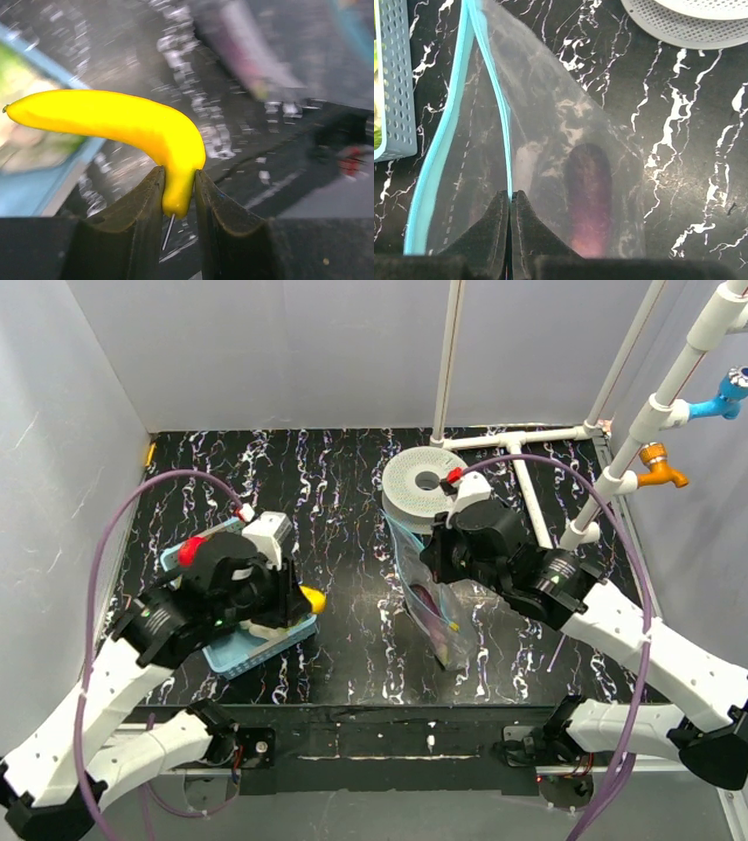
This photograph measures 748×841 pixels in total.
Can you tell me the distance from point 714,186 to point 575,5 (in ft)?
0.846

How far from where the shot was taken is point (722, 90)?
1.267ft

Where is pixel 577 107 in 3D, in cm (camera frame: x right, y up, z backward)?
(1.7, 3.8, -40.2)

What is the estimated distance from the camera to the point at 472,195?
1.329 feet

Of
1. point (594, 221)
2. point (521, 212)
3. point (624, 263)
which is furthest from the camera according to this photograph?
point (594, 221)

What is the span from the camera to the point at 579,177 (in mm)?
388

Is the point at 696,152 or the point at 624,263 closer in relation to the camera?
the point at 624,263

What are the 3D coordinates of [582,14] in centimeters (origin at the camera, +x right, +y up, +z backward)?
(2.4, 15.0, -42.0)

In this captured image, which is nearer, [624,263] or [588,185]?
[624,263]

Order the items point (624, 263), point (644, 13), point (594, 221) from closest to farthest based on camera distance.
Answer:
point (624, 263)
point (594, 221)
point (644, 13)

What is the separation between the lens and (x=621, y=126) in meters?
0.392

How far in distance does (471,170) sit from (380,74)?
15.1cm

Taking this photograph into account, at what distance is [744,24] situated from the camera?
0.389m

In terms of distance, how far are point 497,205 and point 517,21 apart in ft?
1.168

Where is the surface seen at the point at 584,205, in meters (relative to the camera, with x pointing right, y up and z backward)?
(0.025, -0.072, -0.380)

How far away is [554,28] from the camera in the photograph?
16.59 inches

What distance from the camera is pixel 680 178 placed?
376 mm

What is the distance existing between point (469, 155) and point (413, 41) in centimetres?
17.8

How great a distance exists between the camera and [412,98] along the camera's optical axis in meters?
0.423

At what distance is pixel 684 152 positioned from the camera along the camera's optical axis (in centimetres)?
38.0

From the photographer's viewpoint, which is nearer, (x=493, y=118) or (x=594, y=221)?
(x=594, y=221)

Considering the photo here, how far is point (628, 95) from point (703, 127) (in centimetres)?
8.4

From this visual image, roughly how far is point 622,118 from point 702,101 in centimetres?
8.5
